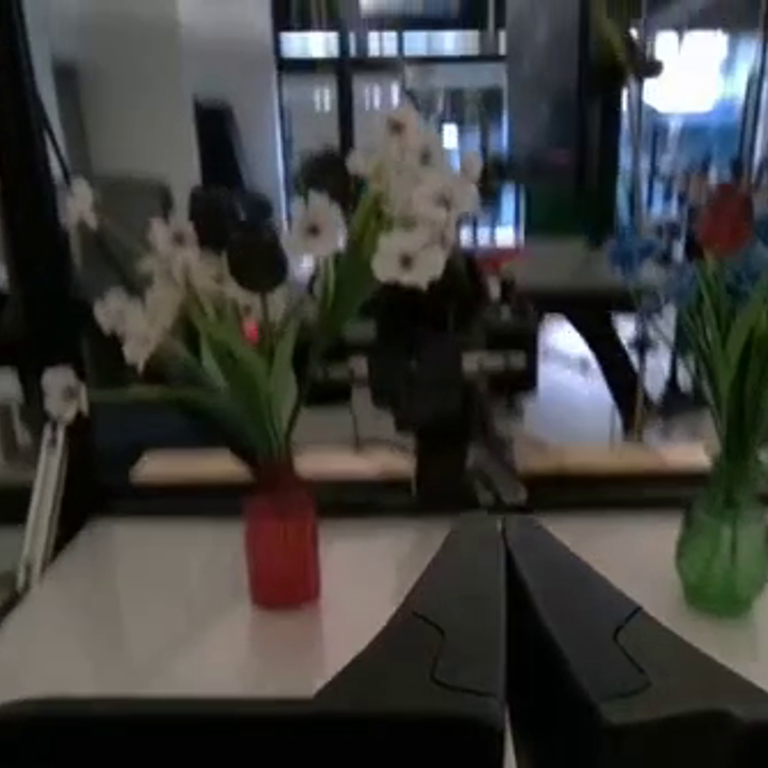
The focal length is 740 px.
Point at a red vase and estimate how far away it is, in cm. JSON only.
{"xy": [281, 541], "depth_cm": 58.1}
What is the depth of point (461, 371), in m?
0.579
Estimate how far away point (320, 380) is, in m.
0.586
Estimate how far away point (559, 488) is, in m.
0.792
